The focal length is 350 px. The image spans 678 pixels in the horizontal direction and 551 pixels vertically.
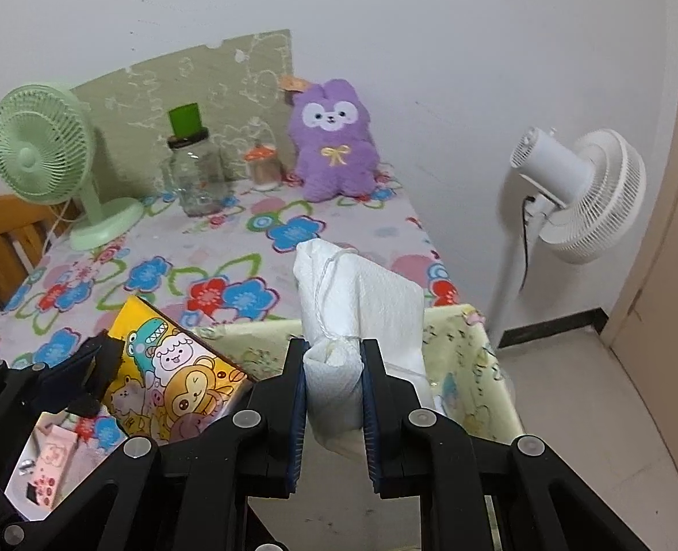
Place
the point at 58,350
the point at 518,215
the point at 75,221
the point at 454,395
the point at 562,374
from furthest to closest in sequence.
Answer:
the point at 562,374, the point at 518,215, the point at 75,221, the point at 58,350, the point at 454,395

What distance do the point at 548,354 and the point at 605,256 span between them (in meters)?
0.41

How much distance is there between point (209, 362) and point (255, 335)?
0.360 ft

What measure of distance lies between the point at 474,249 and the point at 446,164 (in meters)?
0.25

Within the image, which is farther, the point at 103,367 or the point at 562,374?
the point at 562,374

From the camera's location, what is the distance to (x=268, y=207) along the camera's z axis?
57.1 centimetres

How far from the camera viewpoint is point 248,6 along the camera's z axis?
479mm

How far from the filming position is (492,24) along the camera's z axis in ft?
1.71

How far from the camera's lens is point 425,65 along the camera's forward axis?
57.7cm

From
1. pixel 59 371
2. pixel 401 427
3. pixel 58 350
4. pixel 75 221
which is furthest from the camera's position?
pixel 75 221

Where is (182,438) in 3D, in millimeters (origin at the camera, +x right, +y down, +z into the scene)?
(-55, 59, 108)

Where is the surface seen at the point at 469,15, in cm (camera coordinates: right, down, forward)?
(25.5, -49.4, 51.2)

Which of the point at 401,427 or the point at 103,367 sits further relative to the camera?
the point at 103,367

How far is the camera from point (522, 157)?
571 millimetres

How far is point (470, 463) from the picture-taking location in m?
0.06

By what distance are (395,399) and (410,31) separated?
0.67m

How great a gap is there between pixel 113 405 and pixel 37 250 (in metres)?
0.91

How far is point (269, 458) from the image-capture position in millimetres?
72

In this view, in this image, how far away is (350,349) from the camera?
11.1 cm

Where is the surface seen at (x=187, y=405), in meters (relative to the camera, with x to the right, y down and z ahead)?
(-0.052, 0.046, 0.109)

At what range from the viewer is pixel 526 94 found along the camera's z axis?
61.5 cm

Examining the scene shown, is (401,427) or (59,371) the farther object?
(59,371)

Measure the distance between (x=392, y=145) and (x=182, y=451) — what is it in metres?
0.69
